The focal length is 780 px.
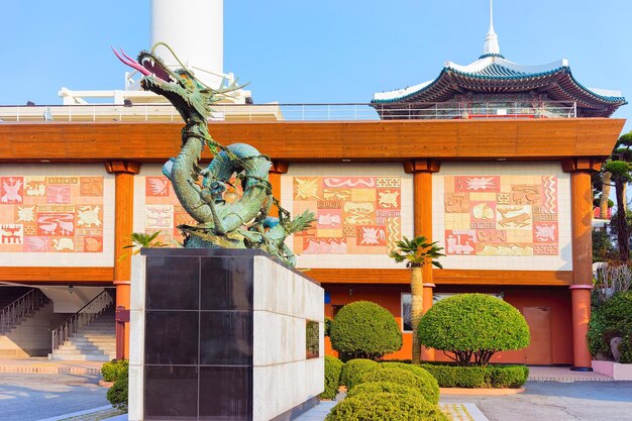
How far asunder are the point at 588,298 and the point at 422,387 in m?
17.8

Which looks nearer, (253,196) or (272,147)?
(253,196)

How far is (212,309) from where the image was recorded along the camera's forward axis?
1008 centimetres

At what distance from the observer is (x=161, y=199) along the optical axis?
30.8m

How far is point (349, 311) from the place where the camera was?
1041 inches

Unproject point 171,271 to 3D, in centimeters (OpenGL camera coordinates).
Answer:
(-188, -78, -1015)

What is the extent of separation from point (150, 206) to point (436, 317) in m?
12.8

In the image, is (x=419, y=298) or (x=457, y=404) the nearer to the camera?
(x=457, y=404)

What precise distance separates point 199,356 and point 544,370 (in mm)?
22944

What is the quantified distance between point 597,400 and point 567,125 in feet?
39.5

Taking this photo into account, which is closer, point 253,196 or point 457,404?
point 253,196

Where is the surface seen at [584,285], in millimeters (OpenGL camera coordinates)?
(9982, -2782, -29188)

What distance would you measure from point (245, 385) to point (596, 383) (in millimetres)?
18945

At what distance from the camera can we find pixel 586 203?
97.3 ft

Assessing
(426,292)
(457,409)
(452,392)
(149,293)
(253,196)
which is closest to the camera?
(149,293)

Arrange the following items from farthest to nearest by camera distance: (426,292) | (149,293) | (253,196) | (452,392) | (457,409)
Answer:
1. (426,292)
2. (452,392)
3. (457,409)
4. (253,196)
5. (149,293)

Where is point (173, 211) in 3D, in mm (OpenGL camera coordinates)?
(-5602, -40, -30734)

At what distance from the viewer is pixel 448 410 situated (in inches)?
698

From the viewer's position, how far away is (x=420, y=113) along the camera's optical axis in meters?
44.4

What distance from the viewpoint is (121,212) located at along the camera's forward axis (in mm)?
30266

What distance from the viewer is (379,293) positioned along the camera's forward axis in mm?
32031

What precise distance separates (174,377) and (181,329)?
1.97ft

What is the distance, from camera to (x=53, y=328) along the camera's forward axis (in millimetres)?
36812
